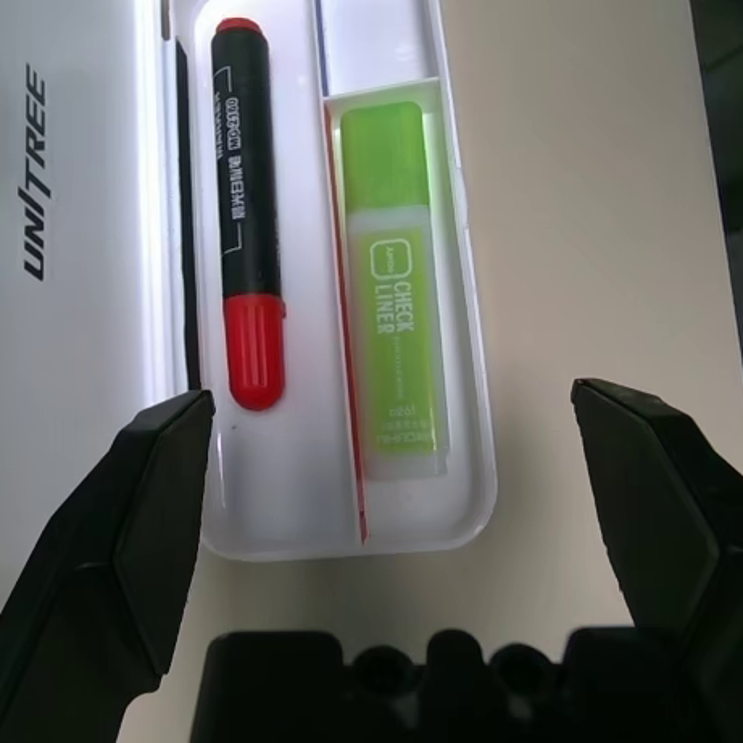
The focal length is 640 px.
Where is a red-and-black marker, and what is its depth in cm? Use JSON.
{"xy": [253, 305], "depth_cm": 18.1}
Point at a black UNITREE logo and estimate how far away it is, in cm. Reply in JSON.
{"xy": [34, 192], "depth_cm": 14.8}
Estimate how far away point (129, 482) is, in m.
0.090
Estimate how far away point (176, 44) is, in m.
0.203
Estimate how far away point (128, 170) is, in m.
0.185
